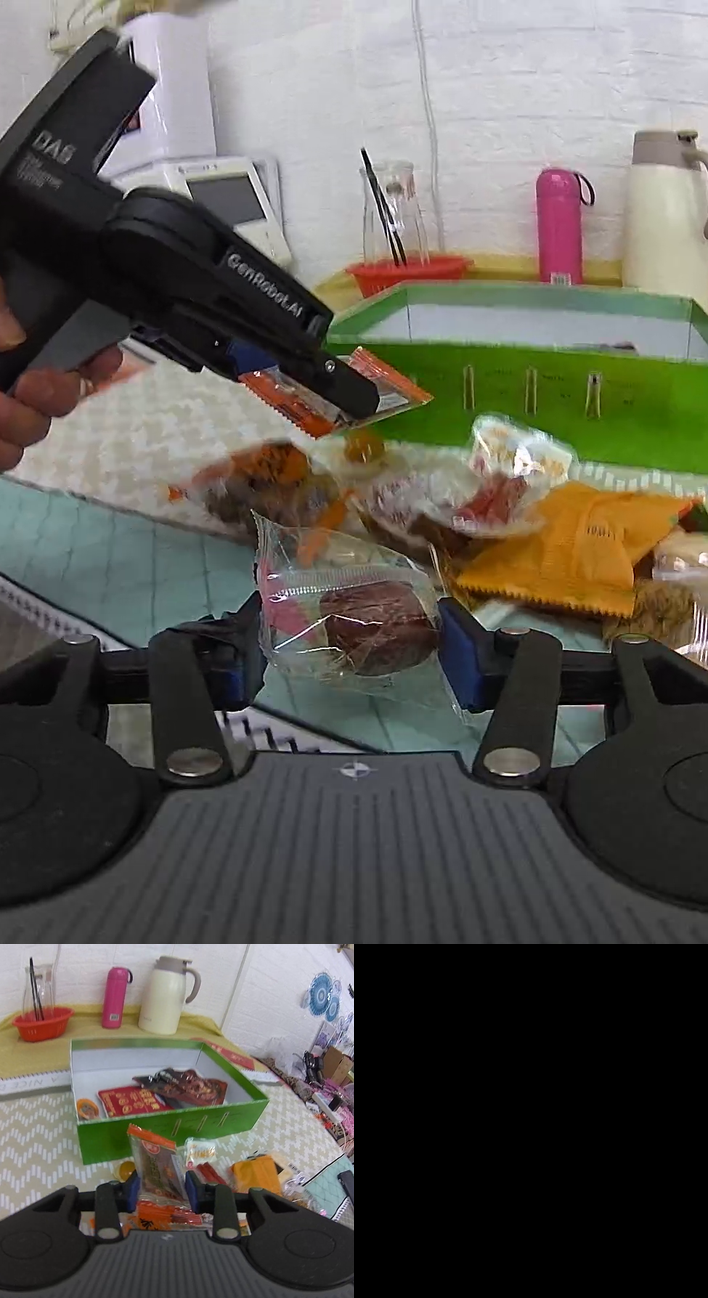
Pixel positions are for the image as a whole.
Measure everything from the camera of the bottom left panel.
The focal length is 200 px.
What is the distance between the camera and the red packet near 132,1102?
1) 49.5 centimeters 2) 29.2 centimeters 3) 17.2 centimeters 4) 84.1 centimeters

2)

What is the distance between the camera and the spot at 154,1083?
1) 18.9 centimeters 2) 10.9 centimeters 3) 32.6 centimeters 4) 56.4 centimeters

3)

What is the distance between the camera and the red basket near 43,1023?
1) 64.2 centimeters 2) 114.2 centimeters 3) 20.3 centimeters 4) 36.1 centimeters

4)

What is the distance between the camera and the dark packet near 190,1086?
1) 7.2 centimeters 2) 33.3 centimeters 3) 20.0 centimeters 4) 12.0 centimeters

2)

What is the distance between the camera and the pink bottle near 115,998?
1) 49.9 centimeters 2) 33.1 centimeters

1)

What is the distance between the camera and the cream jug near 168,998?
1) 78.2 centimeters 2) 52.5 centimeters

2)

